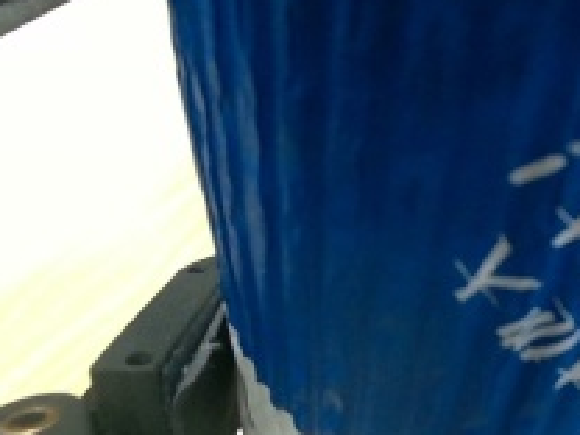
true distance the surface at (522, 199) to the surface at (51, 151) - 41.2cm.
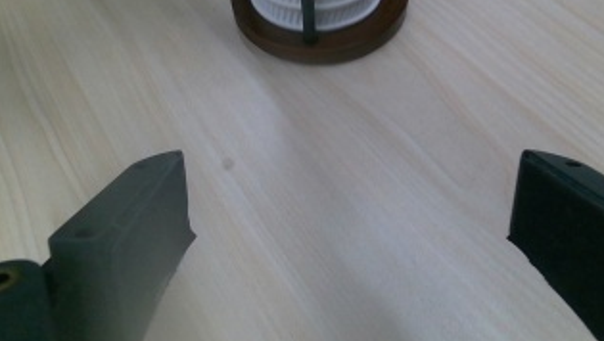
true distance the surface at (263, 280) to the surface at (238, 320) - 1.8cm.
